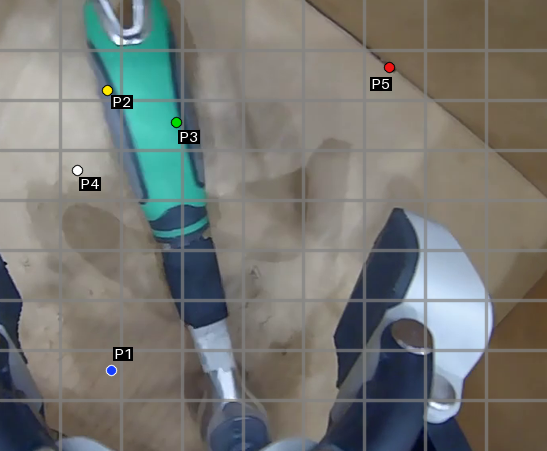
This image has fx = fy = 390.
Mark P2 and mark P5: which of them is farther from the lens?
Mark P5
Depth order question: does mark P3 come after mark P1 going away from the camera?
No
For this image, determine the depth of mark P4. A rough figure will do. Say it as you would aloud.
Fifteen centimetres
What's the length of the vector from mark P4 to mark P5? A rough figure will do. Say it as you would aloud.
Thirteen centimetres
